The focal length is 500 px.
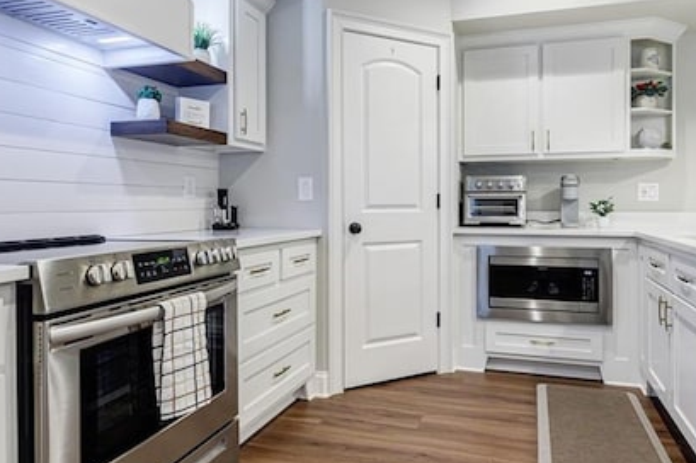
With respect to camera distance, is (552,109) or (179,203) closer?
(179,203)

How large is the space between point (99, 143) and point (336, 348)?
158 centimetres

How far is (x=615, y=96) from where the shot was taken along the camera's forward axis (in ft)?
10.0

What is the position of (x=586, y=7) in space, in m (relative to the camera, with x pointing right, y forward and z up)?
(1.42, 2.80, 1.34)

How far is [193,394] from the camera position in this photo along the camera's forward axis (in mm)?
1663

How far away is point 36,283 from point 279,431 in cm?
152

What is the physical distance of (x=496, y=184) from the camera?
3242 mm

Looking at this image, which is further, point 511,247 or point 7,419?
point 511,247

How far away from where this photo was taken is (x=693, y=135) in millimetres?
3210

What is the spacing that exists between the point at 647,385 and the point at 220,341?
2.29m

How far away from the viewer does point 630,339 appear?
2.81 meters

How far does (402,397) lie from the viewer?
110 inches

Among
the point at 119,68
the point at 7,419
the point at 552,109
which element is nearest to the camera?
the point at 7,419

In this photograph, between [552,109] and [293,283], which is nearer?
[293,283]

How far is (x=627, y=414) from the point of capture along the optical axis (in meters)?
2.43

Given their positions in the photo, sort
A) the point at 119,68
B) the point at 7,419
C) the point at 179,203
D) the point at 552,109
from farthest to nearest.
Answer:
the point at 552,109
the point at 179,203
the point at 119,68
the point at 7,419

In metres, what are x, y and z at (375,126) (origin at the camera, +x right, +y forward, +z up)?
(0.17, 2.90, 0.62)

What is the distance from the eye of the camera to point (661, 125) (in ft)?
10.5

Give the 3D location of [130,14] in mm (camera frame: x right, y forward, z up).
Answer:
(-774, 1813, 781)

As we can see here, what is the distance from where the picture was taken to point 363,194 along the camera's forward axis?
9.48 ft

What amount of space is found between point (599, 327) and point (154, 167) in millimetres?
2620

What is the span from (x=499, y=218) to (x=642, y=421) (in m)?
1.39

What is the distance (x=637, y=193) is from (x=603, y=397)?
149 centimetres
